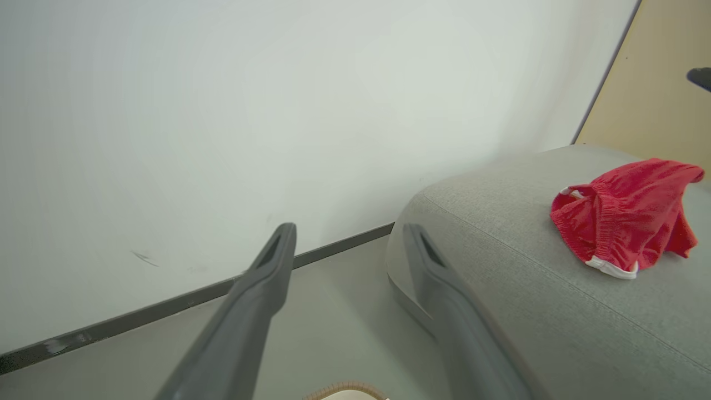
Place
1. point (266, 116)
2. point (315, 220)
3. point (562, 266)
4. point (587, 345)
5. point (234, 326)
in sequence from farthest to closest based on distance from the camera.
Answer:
point (315, 220) → point (266, 116) → point (562, 266) → point (587, 345) → point (234, 326)

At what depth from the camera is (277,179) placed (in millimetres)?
645

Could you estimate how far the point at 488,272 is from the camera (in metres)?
0.45

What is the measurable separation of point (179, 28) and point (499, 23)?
2.859 feet

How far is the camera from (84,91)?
39.0cm

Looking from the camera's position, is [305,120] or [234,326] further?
[305,120]

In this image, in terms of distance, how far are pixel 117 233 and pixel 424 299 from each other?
0.64 metres

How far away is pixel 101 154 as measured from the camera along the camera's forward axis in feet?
1.43

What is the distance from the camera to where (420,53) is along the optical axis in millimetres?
696

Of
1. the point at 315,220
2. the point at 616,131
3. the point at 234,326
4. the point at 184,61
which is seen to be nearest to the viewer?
the point at 234,326

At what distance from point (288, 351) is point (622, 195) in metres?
0.67

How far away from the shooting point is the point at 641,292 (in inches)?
13.42

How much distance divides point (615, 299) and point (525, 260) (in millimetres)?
118

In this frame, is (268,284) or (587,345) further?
(587,345)

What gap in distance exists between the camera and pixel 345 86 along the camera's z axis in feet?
2.06

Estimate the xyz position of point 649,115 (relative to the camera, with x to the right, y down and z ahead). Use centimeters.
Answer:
(163.0, -53.7, 139.3)

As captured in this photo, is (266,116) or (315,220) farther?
(315,220)

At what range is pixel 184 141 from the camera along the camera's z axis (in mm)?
499

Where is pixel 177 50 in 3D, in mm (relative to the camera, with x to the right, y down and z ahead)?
(-297, -269, 432)

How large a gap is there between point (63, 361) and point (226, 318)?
0.78m

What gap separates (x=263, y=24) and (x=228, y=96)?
14.7cm

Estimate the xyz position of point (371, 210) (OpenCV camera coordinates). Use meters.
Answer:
(0.052, -0.005, 0.892)

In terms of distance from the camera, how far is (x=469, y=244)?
48.0 centimetres
